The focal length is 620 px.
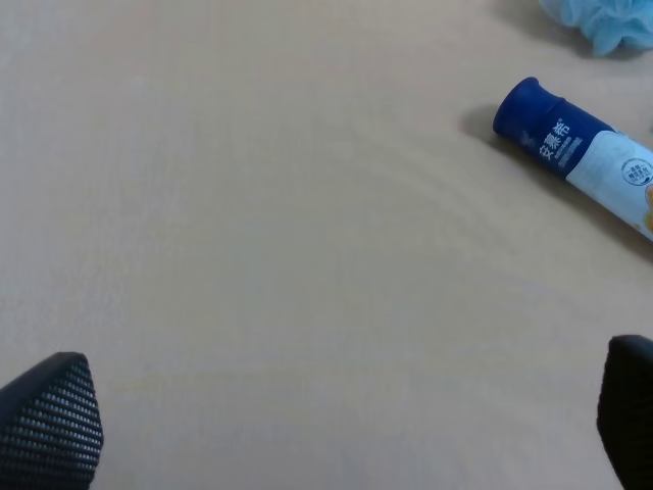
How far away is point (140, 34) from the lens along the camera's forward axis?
1.834ft

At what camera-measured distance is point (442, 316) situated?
1.351ft

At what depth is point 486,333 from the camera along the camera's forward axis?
1.333 feet

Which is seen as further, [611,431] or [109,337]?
[109,337]

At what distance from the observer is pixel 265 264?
0.430 meters

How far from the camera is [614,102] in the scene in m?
0.532

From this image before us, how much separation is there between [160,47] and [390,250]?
28.4 cm

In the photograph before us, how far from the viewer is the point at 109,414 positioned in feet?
1.208

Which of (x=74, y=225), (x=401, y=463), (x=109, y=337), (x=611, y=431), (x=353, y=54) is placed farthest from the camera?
(x=353, y=54)

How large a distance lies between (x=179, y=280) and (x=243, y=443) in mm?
120

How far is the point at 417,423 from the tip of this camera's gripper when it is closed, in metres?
0.268

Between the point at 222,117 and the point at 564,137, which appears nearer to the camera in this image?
the point at 564,137

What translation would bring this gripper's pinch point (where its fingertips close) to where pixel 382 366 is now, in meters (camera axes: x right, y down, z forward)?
(0.029, 0.048, 0.271)

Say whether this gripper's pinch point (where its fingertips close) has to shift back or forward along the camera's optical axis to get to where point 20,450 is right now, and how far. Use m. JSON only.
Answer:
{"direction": "back", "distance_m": 0.026}

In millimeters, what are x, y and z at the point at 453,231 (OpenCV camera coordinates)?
(90, -11, 451)

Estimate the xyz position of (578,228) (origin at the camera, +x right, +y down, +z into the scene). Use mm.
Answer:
(181, -14, 456)

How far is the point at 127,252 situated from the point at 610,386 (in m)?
0.369

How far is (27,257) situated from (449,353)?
28.9cm

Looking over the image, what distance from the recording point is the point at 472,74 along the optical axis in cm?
54.6

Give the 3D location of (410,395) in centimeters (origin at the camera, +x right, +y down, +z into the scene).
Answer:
(5.0, 9.1, 38.1)

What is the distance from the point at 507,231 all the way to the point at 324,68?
216 millimetres

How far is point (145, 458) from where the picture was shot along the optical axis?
1.166ft

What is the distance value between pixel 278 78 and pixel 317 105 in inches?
1.84

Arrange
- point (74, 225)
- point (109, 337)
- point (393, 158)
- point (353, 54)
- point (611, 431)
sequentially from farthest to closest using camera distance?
point (353, 54), point (393, 158), point (74, 225), point (109, 337), point (611, 431)

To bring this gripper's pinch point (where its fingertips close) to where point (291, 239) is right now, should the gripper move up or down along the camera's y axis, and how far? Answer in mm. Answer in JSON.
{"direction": "up", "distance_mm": 33}

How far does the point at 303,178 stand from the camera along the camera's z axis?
474mm

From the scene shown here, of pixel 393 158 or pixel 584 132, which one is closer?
pixel 584 132
